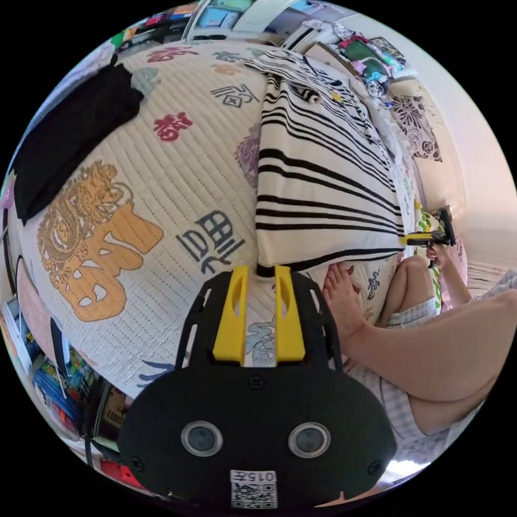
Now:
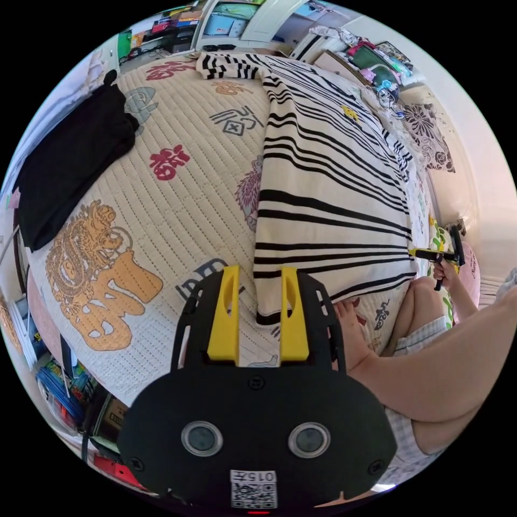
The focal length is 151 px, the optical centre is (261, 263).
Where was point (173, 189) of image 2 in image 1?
[175, 148]
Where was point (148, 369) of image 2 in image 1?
[143, 338]
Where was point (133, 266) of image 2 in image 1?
[132, 217]
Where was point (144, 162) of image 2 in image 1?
[148, 127]
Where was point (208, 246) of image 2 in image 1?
[208, 198]
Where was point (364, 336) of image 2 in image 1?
[359, 304]
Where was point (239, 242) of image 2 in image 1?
[240, 195]
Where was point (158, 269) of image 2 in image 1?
[158, 220]
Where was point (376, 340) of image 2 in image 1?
[368, 310]
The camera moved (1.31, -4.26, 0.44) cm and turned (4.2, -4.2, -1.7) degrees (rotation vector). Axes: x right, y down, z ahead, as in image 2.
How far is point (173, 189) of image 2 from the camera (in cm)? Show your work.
Match in image 1: (175, 148)
Lens distortion: too large to triangulate
Estimated depth ≈ 13.6 cm
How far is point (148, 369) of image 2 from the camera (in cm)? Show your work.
Match in image 1: (143, 338)
Lens distortion: too large to triangulate
Estimated depth ≈ 13.0 cm
